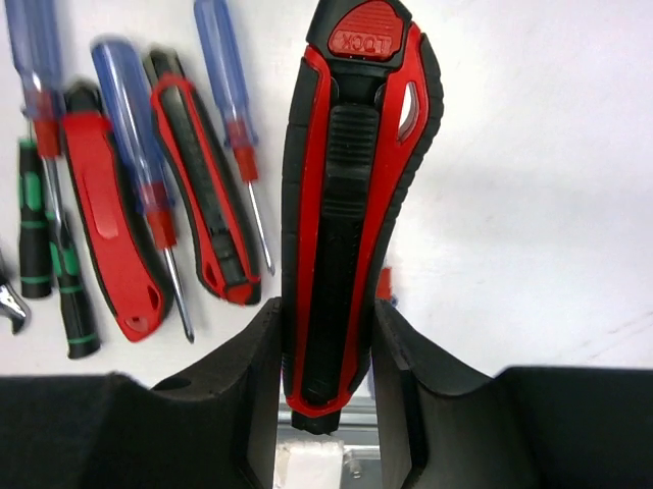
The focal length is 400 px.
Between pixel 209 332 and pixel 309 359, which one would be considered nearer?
pixel 309 359

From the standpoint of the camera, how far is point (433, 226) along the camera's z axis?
27.0 centimetres

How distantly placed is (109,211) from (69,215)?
0.037 metres

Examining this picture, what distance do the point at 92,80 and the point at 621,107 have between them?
32.7 cm

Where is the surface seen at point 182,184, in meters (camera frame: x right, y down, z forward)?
(-0.088, -0.037, 0.236)

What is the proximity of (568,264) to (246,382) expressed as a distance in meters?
0.278

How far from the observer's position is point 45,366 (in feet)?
0.909

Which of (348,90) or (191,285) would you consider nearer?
(348,90)

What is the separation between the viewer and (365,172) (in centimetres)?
10.6

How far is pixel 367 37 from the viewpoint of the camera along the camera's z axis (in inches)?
3.68

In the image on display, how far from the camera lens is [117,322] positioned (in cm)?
25.2

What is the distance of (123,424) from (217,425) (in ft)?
0.075

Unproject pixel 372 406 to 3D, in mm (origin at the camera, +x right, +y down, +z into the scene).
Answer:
(32, 123, 308)

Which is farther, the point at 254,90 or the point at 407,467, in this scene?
the point at 254,90

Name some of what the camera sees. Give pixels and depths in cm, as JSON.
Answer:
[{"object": "red-and-black utility knife", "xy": [352, 153], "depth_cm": 10.3}]

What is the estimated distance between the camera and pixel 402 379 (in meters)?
0.079

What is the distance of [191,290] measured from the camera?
0.885ft

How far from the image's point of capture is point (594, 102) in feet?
0.835
